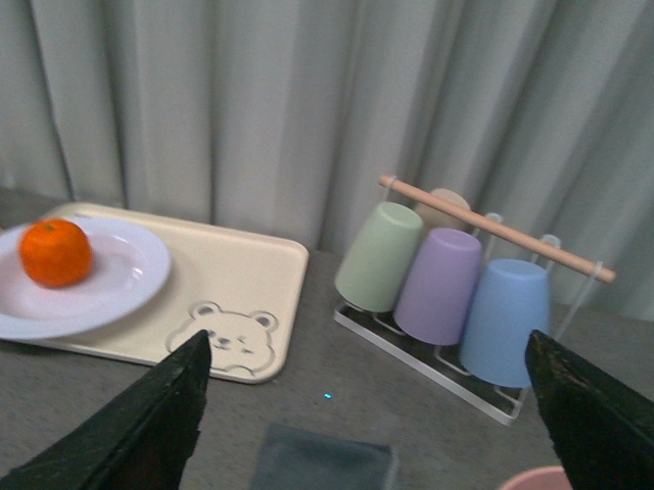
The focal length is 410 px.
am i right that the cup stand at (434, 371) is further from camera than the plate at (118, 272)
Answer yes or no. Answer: no
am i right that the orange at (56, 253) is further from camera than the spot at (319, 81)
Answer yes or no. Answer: no
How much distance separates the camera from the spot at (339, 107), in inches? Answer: Roughly 21.9 in from the viewpoint.
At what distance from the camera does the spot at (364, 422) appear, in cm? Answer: About 39.7 cm.
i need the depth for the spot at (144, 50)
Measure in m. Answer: That's 0.498 m.
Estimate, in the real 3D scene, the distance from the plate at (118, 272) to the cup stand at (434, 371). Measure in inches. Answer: Looks like 16.3 in.
